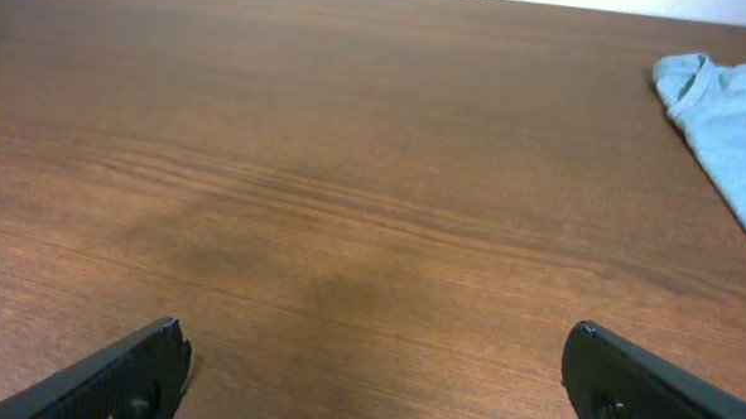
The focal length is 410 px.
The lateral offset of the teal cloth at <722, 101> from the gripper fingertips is 12.5 in to the right.
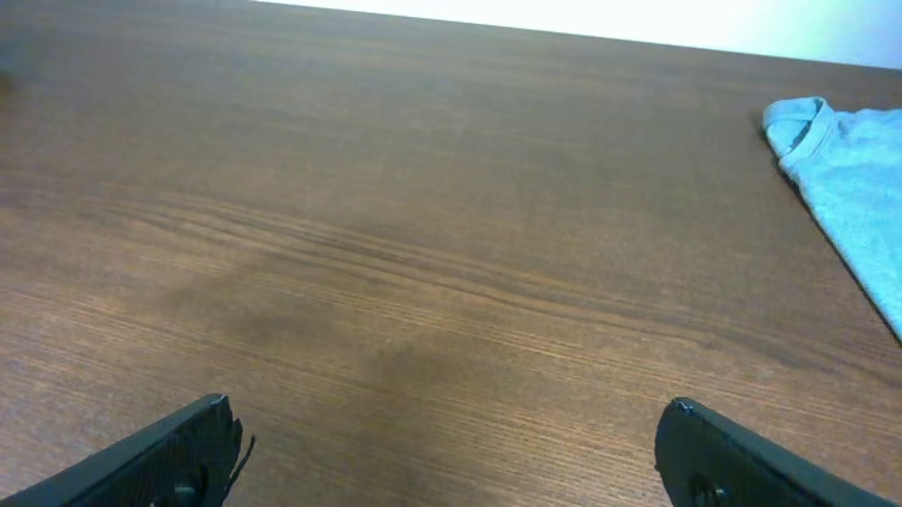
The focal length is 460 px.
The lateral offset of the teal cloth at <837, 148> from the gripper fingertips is 12.5 in to the right.
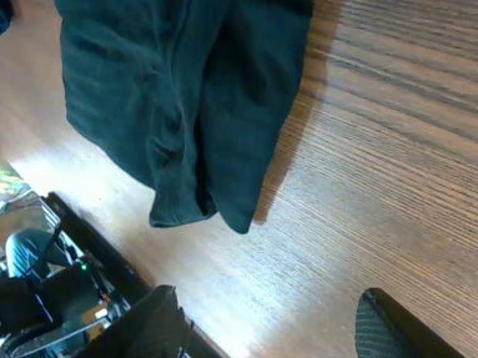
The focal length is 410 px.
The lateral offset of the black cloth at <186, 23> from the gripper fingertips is 1.5 in to the left.
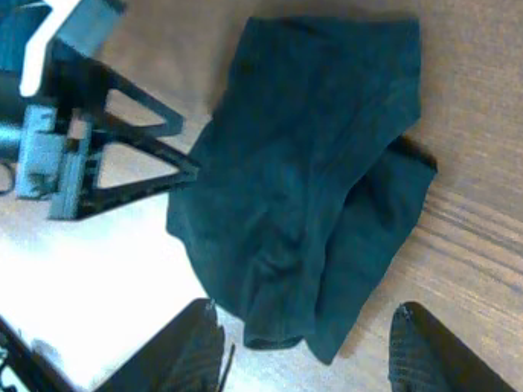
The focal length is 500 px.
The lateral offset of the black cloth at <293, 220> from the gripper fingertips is 0.3 in to the left.
